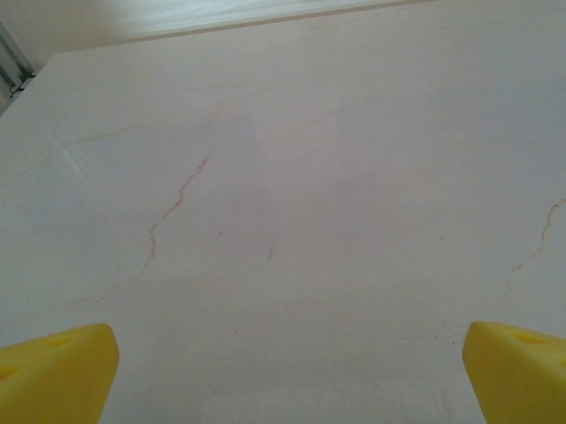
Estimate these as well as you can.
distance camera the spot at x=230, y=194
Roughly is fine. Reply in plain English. The spot at x=230, y=194 appears at a camera distance of 9 inches.
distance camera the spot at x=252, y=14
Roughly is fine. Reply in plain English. The spot at x=252, y=14 appears at a camera distance of 15 inches.
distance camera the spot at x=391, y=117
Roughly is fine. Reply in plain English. The spot at x=391, y=117 appears at a camera distance of 10 inches.
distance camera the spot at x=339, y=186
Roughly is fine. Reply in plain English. The spot at x=339, y=186 appears at a camera distance of 8 inches.
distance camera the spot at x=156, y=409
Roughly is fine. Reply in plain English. The spot at x=156, y=409 appears at a camera distance of 6 inches.
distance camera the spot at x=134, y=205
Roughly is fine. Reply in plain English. The spot at x=134, y=205 appears at a camera distance of 9 inches.
